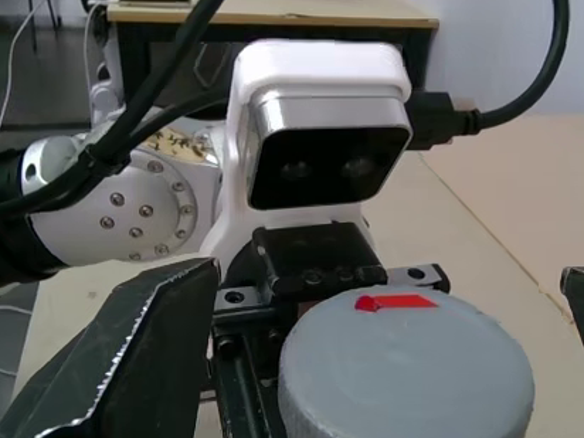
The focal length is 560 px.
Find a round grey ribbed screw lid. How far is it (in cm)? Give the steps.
Location: (406, 401)
Edge pixels: (279, 391), (533, 391)
Size in pixels = 533 − 279 = 254 px
True size ≈ 4.5 cm
Depth = focal length × true size ÷ size in pixels = 560 × 4.5 ÷ 254 = 9.9 cm
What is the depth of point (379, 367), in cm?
10.1
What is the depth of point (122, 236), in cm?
24.0
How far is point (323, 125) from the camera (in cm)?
14.0
